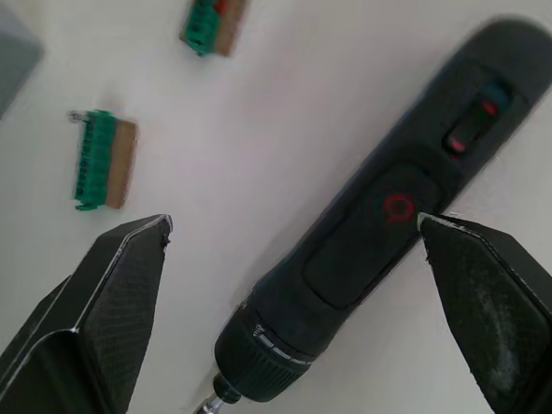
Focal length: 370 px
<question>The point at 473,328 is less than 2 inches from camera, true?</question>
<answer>nope</answer>
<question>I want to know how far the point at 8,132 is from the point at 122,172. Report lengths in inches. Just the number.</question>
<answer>3.2</answer>
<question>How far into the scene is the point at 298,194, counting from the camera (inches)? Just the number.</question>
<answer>6.6</answer>
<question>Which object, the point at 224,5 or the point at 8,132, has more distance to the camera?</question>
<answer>point at 8,132</answer>
